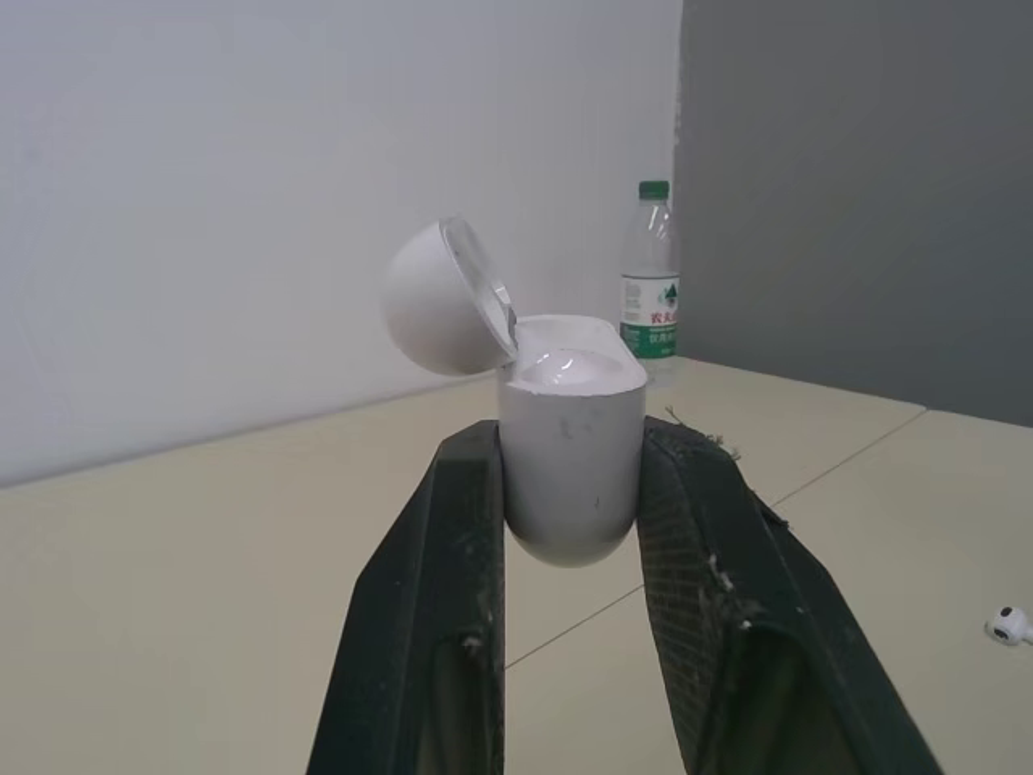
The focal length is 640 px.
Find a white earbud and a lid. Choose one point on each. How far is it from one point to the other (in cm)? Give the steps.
White earbud: at (1009, 628), depth ≈ 29.1 cm
Lid: at (449, 315), depth ≈ 7.8 cm
Difference across the image ≈ 26.7 cm
Depth difference = 29.1 - 7.8 = 21.3 cm
Total distance = √(difference across the image² + depth difference²) = √(26.7² + 21.3²) = 34.2 cm
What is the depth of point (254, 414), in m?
0.60
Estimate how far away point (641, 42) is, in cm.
79.6
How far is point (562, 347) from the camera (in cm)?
8.7
